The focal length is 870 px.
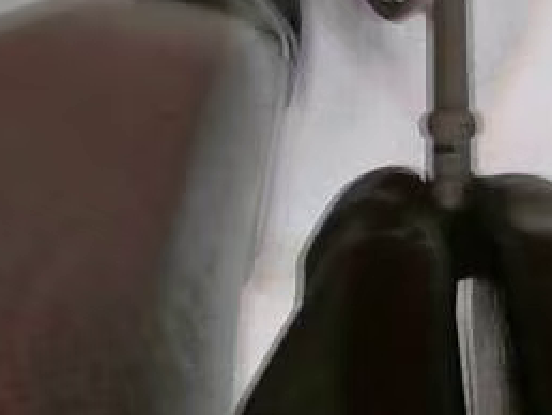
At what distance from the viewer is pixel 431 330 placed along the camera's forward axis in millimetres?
67

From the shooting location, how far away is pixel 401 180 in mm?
91

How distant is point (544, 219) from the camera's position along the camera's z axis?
0.08m

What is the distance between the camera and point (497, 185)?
0.289 ft

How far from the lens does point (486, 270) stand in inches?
3.08

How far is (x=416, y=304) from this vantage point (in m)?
0.07

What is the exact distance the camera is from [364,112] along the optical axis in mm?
607

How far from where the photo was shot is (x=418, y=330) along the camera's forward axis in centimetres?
6.7

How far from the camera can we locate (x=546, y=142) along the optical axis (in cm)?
60.6
